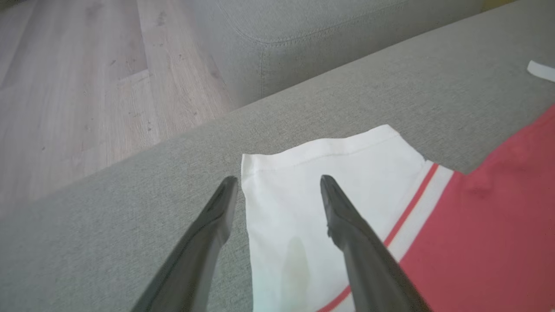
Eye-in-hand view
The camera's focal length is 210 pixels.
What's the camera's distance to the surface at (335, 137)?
The depth is 18.5 centimeters.
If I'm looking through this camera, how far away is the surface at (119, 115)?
Roughly 74.2 centimeters.
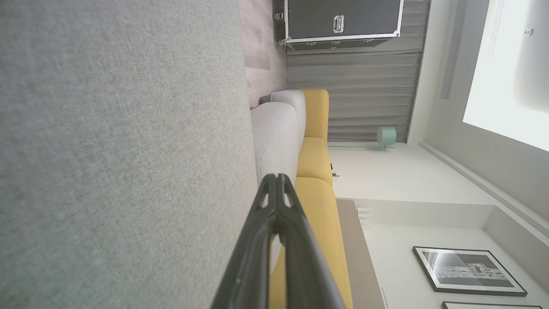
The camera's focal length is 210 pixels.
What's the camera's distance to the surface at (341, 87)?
The depth is 335.7 centimeters.
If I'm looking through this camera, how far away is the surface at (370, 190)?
Roughly 213.0 centimeters.
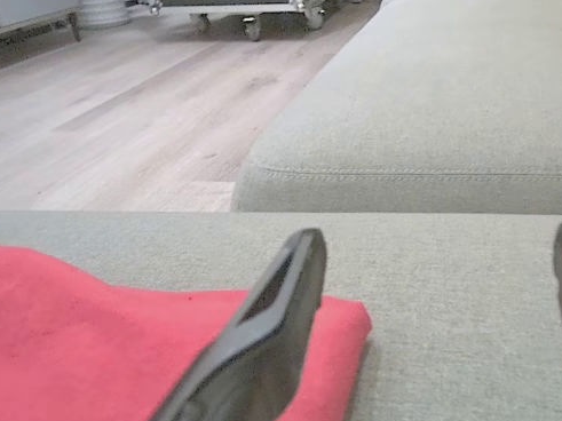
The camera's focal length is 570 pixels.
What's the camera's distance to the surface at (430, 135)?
The depth is 56.1 centimeters.
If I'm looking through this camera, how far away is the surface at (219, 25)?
Roughly 307.7 centimeters.
